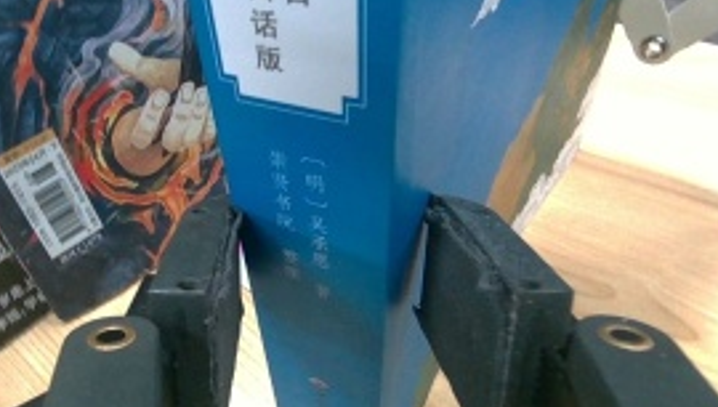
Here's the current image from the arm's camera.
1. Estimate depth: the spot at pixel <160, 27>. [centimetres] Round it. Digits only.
18
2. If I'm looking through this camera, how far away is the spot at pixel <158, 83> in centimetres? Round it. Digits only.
19
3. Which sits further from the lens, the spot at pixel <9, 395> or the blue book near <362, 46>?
spot at pixel <9, 395>
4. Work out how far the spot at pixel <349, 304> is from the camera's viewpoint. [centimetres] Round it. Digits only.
9
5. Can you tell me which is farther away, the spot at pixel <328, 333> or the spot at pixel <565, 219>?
spot at pixel <565, 219>
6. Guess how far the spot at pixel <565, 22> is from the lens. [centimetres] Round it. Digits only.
16
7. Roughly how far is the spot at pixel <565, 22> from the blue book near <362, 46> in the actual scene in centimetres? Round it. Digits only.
11
